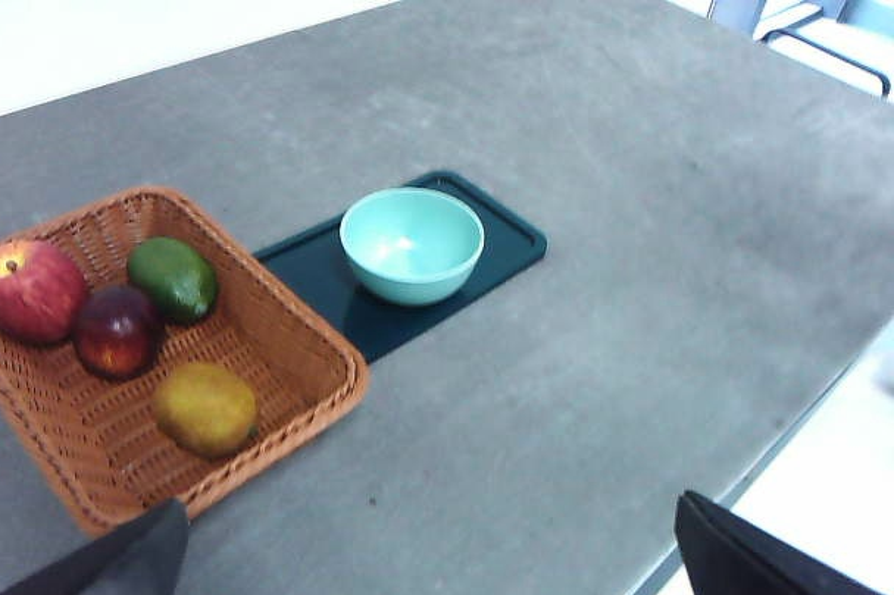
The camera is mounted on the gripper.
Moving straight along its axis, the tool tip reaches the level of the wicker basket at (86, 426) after 12.3 inches.
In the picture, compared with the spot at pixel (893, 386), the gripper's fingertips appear lower.
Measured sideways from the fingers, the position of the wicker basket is 9.6 inches left.
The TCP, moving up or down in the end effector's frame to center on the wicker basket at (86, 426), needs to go 5.5 inches down.
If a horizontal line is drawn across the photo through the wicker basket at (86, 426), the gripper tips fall below it.
